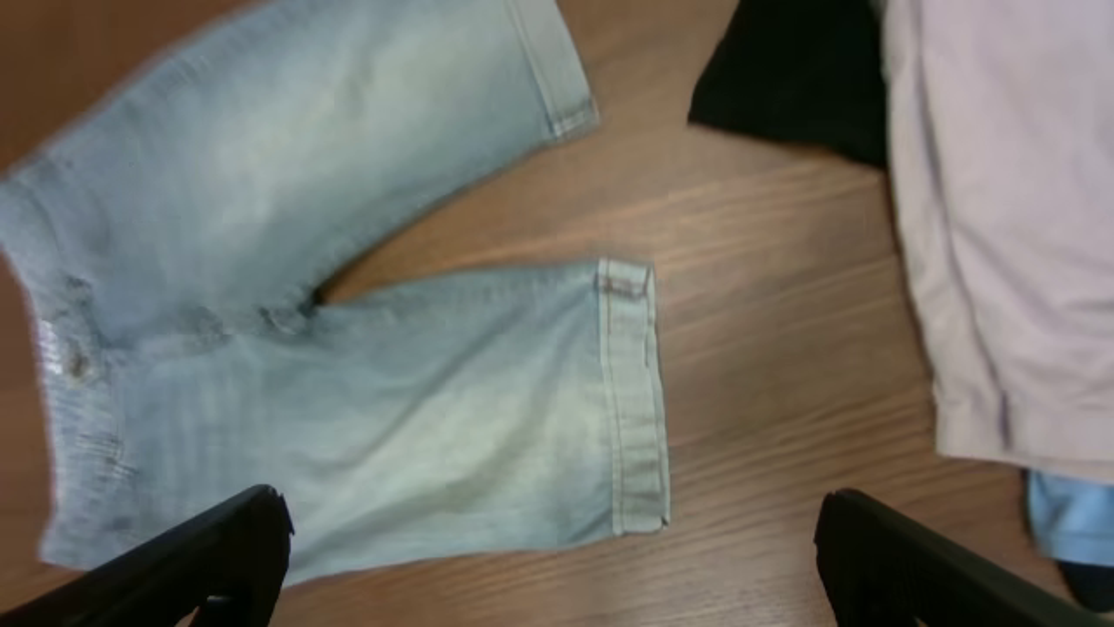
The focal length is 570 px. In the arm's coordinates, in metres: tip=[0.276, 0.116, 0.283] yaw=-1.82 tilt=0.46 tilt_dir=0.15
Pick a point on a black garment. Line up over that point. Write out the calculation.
Black garment: pixel (791, 87)
Spot straight below the gripper: (636, 361)
Error right in the image ≈ 0.097 m
Error up in the image ≈ 0.177 m
Image right, in the arm's axes = (cos(yaw), sin(yaw)) = (cos(-1.82), sin(-1.82)) = (-0.247, -0.969)
Image up, in the arm's axes = (-sin(yaw), cos(yaw)) = (0.969, -0.247)
Move = error right × image right + error up × image up = 0.097 × (-0.247, -0.969) + 0.177 × (0.969, -0.247) = (0.148, -0.138) m
New position = tip + move = (0.276, 0.116) + (0.148, -0.138) = (0.424, -0.022) m
Length of the move = √(0.148² + (-0.138)²) = 0.202 m
Lined up already (within 0.02 m)? 0.202 ≥ 0.02, so no
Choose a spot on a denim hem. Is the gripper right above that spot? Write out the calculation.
Denim hem: pixel (629, 337)
Spot straight below the gripper: (636, 361)
Error right in the image ≈ -0.005 m
Error up in the image ≈ 0.016 m
Image right, in the arm's axes = (cos(yaw), sin(yaw)) = (cos(-1.82), sin(-1.82)) = (-0.247, -0.969)
Image up, in the arm's axes = (-sin(yaw), cos(yaw)) = (0.969, -0.247)
Move = error right × image right + error up × image up = -0.005 × (-0.247, -0.969) + 0.016 × (0.969, -0.247) = (0.017, 0.001) m
New position = tip + move = (0.276, 0.116) + (0.017, 0.001) = (0.293, 0.117) m
Length of the move = √(0.017² + 0.001²) = 0.017 m
Lined up (within 0.02 m)? 0.017 < 0.02, so yes
